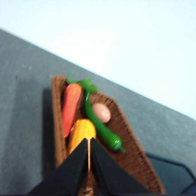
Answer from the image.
(1) Which way to the green pepper near x=100, y=127 from the tool tip, left or right? Tell me briefly.
Solution: I'm going with right.
(2) Which way to the orange-yellow corn near x=81, y=134 from the tool tip, left or right? Tell me briefly.
Solution: I'm going with left.
(3) Which way to the pale egg near x=101, y=112 from the tool tip, left or right? Tell me briefly.
Solution: I'm going with right.
(4) Which way to the red-orange carrot near x=70, y=106 from the tool tip, left or right? Tell me briefly.
Solution: I'm going with left.
